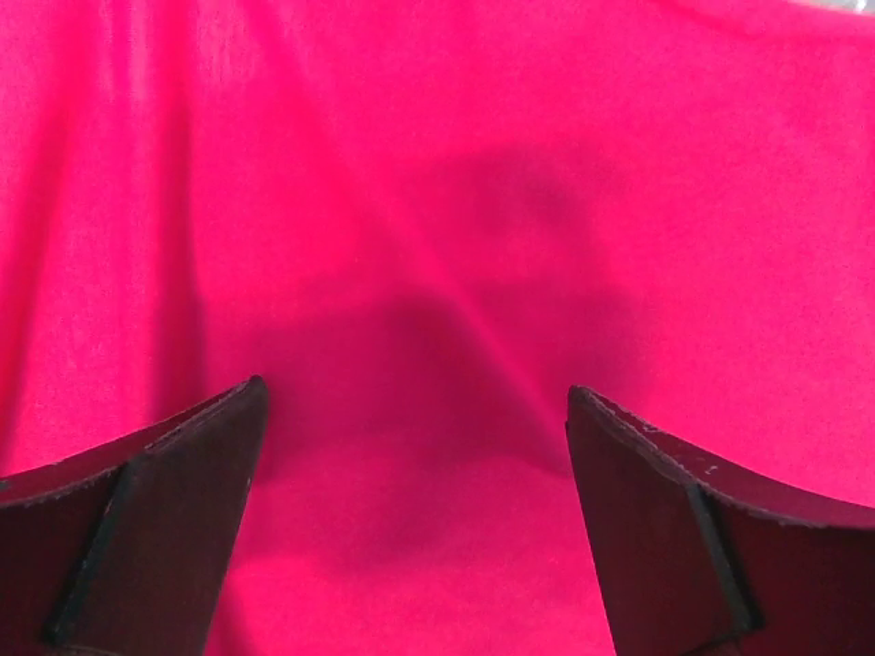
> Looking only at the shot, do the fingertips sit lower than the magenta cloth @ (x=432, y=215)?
yes
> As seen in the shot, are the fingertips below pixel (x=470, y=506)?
no
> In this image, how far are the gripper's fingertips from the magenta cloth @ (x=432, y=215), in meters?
0.051
